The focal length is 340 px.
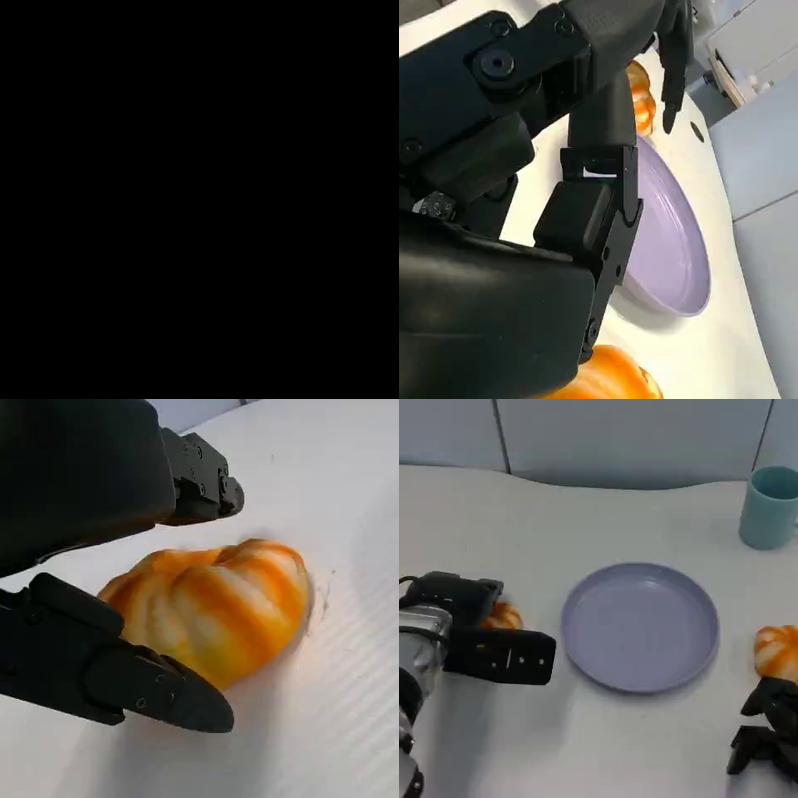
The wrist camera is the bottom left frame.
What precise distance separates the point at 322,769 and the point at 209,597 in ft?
0.231

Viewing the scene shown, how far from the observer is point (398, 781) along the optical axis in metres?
0.099

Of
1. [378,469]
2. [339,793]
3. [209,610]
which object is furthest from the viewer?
[378,469]

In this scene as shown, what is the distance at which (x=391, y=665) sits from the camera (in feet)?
0.400

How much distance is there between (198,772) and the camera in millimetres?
130

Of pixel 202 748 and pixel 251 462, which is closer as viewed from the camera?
pixel 202 748

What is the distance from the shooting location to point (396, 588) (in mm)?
144

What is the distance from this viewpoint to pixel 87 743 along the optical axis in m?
0.165

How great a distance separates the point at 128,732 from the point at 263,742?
66 mm

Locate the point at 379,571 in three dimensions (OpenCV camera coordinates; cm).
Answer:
(8.1, -1.2, 15.5)

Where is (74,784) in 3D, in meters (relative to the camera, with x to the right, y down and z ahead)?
(-0.059, 0.088, 0.153)

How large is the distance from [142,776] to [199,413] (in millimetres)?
429

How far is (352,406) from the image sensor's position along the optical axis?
27.7 centimetres

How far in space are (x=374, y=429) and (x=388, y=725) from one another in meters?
0.213

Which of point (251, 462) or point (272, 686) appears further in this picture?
point (251, 462)

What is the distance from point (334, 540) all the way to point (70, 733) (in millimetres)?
174

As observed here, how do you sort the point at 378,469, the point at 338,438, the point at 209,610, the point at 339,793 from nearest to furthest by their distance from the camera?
the point at 339,793 < the point at 209,610 < the point at 378,469 < the point at 338,438

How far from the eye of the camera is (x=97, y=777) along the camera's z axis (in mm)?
150

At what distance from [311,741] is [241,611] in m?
0.052

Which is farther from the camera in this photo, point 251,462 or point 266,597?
point 251,462

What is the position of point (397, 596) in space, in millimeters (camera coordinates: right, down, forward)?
(81, -1, 141)

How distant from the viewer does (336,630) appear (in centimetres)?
14.5

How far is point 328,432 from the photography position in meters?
0.267
